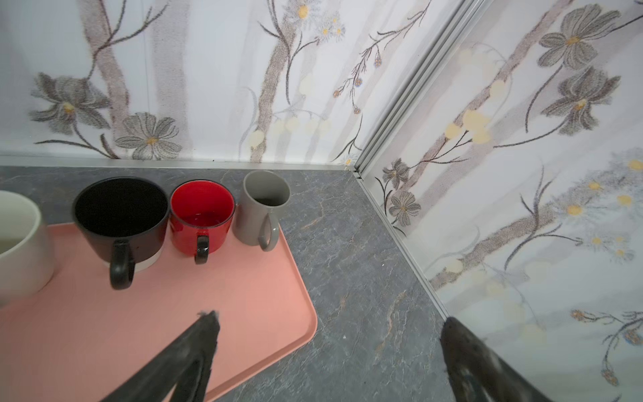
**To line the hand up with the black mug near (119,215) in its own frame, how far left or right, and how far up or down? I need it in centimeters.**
left 27.8 / down 6.5

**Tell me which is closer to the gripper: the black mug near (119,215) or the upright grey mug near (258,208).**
upright grey mug

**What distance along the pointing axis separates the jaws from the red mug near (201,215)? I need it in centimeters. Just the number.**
28.2

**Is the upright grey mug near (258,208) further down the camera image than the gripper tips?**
no

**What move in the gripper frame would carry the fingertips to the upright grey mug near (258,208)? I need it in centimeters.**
left 10.6 / down 8.2 / forward 24.7

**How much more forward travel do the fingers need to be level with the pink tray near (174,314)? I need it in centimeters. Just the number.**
15.1

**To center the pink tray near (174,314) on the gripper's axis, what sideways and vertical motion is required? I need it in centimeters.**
left 21.0 / down 18.4

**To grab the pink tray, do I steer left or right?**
left

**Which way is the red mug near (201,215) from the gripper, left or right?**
left

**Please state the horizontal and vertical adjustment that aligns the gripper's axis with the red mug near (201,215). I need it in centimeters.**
left 22.0 / down 11.3

